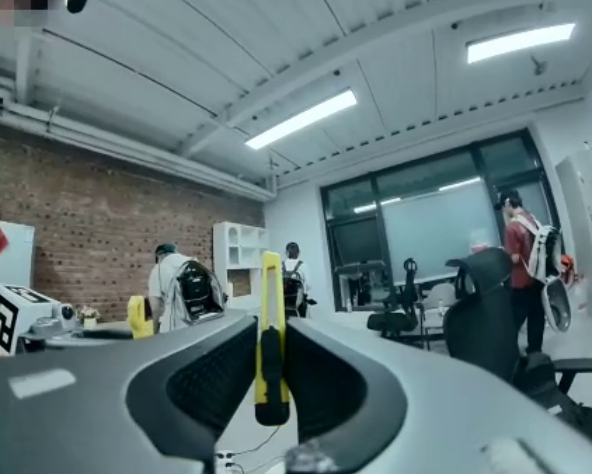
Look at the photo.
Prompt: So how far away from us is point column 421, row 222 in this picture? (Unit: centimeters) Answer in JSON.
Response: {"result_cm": 298.8}

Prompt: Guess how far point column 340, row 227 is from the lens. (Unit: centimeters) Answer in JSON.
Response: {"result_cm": 362.0}

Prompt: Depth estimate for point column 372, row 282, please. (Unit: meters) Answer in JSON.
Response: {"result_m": 3.284}

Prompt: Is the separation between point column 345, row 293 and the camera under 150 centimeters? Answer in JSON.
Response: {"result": false}

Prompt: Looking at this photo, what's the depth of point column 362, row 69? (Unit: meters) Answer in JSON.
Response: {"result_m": 1.613}

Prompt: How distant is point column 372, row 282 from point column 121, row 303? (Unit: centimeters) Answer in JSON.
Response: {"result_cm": 337.0}

